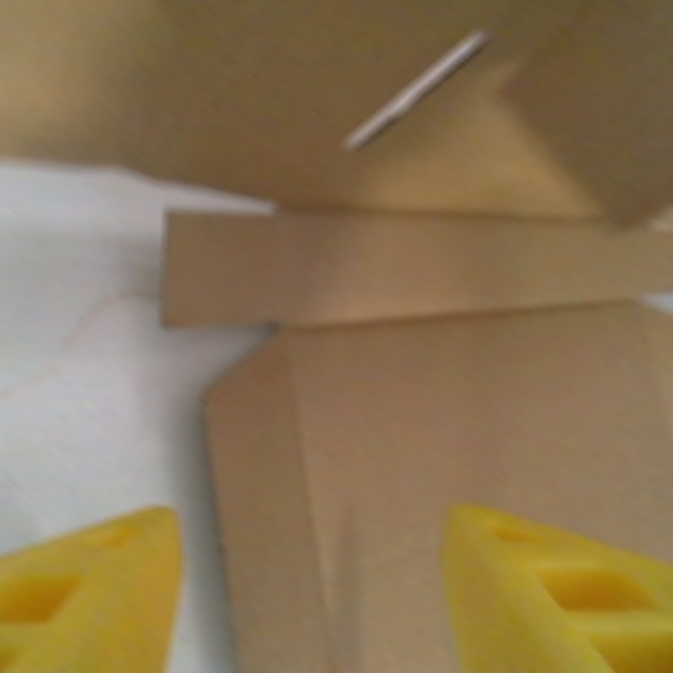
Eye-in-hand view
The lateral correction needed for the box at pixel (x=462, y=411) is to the right.
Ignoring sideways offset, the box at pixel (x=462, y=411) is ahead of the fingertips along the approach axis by 17.9 cm.
